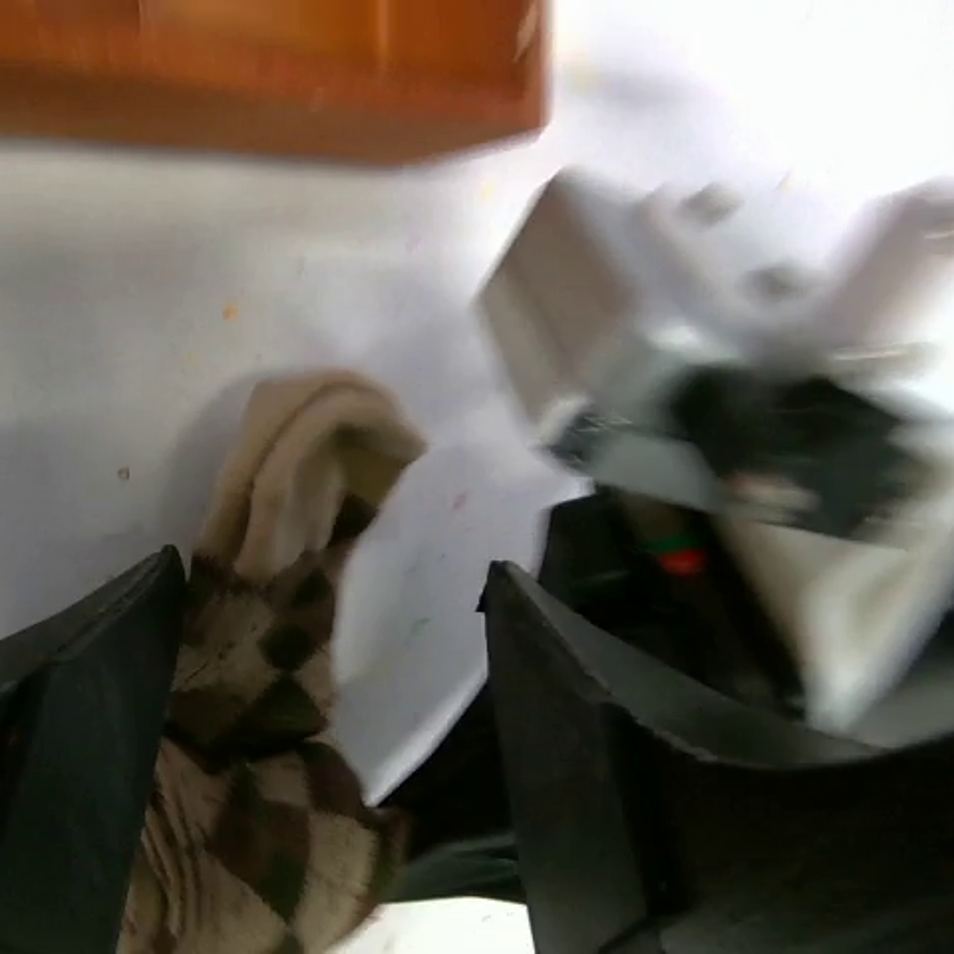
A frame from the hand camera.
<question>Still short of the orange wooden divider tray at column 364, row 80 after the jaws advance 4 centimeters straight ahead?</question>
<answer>Yes.</answer>
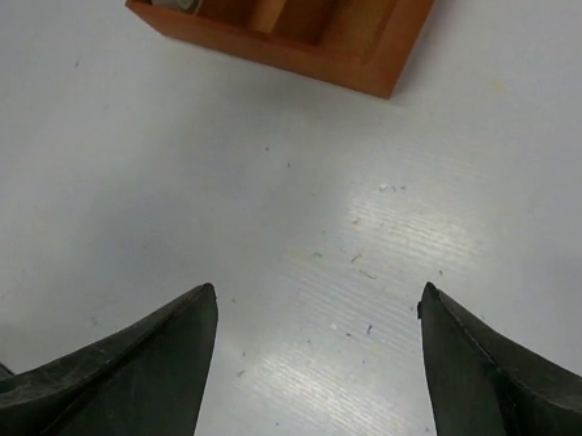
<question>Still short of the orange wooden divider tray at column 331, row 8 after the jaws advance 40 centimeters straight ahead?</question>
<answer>No.</answer>
